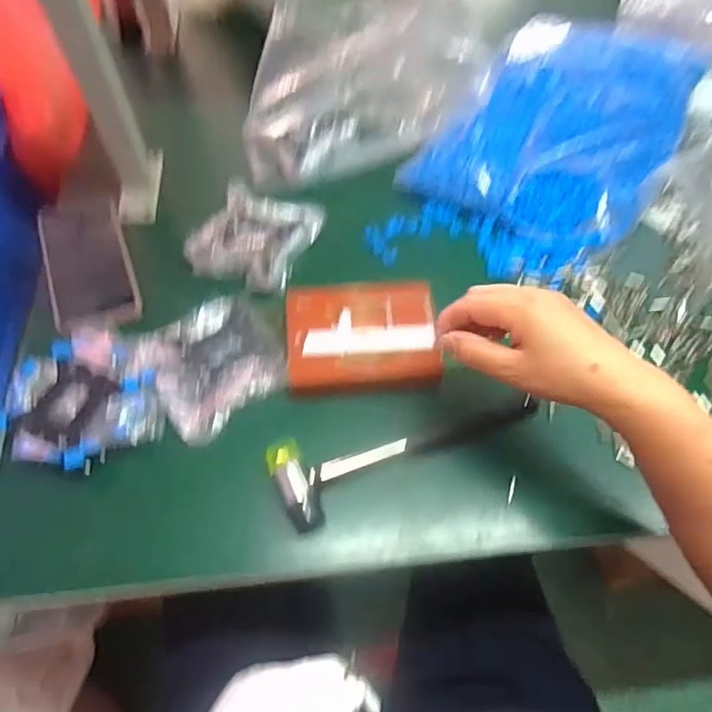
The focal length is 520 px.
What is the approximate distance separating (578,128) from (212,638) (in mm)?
699

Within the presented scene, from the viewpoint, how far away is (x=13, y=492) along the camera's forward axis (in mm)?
414

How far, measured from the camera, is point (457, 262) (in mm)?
574

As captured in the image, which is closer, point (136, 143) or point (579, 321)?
point (579, 321)

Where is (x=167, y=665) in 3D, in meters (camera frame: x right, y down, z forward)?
(-0.202, 0.333, 0.539)

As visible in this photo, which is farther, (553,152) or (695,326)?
(553,152)

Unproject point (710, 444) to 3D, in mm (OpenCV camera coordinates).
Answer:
(228, 57, 324)

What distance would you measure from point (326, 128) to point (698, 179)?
43.6cm

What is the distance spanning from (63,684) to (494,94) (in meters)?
0.891

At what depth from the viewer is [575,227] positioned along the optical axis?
58.7cm

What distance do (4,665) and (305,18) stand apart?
837 millimetres

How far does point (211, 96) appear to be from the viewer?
2.699 ft

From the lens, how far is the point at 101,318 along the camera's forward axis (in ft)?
1.641

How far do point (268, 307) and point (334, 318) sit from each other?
78 millimetres

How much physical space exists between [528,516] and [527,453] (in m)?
0.061

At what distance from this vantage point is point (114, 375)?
0.455m

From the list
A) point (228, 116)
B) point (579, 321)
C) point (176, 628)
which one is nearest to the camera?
point (579, 321)

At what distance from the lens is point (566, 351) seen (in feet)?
1.122

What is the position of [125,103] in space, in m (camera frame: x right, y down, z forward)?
(-0.230, -0.250, 0.550)

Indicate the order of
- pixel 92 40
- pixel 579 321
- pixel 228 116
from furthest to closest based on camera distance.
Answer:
pixel 228 116 > pixel 92 40 > pixel 579 321

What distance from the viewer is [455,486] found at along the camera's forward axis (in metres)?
0.444

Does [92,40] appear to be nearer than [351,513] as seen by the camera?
No

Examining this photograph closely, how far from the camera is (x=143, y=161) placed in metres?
0.596
